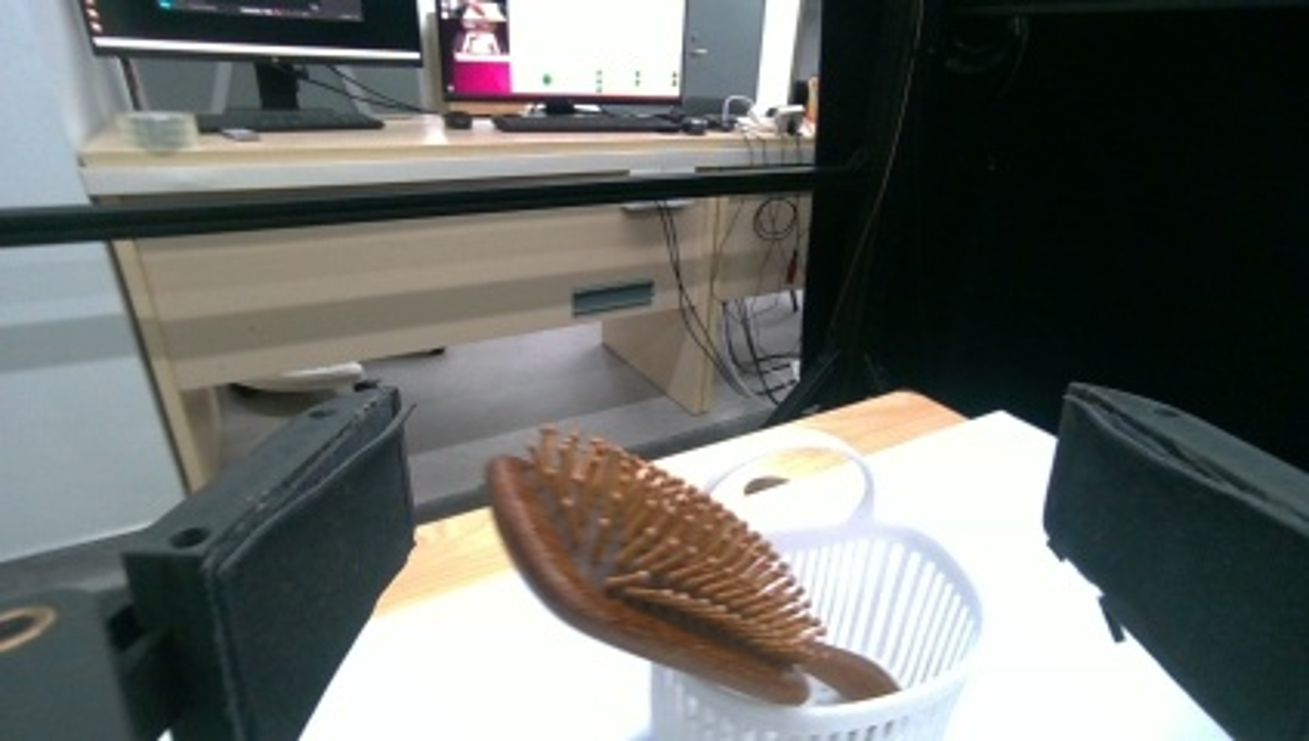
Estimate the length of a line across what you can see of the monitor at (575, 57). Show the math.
True size ≈ 60.9 cm
Edge pixels: (439, 57), (683, 57)
Size in the image = 683 - 439 = 244 px
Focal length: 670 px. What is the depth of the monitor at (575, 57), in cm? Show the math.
Depth = focal length * true size / size in the image = 670 * 60.9 / 244 = 167.2 cm
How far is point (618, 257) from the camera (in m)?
1.542
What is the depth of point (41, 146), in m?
0.971
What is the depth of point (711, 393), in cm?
182.7
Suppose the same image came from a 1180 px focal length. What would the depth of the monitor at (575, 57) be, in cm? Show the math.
Depth = focal length * true size / size in the image = 1180 * 60.9 / 244 = 294.5 cm
